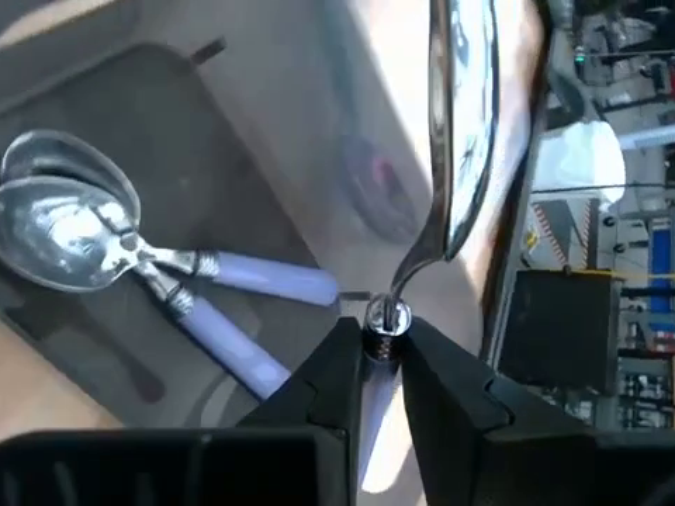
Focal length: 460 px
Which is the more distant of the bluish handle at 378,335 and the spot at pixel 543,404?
the bluish handle at 378,335

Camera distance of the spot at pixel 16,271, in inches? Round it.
approximately 6 inches

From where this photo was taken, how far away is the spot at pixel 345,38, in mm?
approximately 291 millimeters

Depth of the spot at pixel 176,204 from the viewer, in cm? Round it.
approximately 19 centimeters

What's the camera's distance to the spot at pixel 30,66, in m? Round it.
approximately 0.15 meters

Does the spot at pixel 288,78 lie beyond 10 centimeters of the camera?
yes

